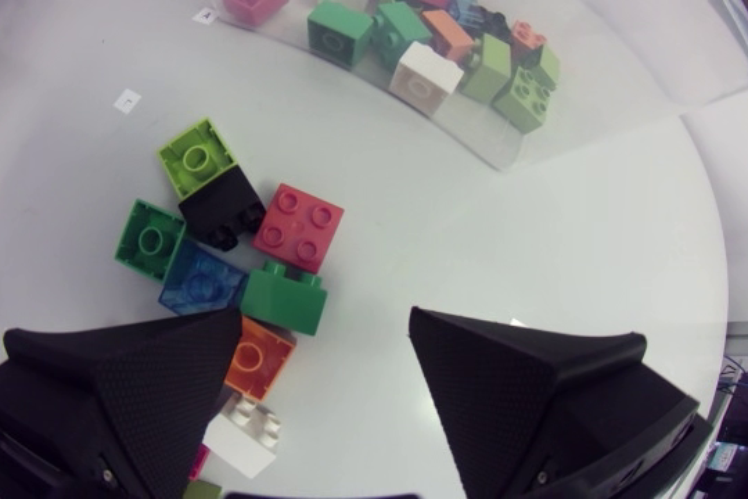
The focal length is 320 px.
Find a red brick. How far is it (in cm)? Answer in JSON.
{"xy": [301, 226], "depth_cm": 13.6}
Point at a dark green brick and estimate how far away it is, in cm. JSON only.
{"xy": [284, 300], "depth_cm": 12.0}
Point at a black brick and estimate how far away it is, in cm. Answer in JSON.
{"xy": [220, 208], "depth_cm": 12.3}
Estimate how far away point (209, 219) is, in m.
0.122
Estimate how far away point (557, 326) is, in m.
0.158
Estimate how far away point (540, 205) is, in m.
0.169
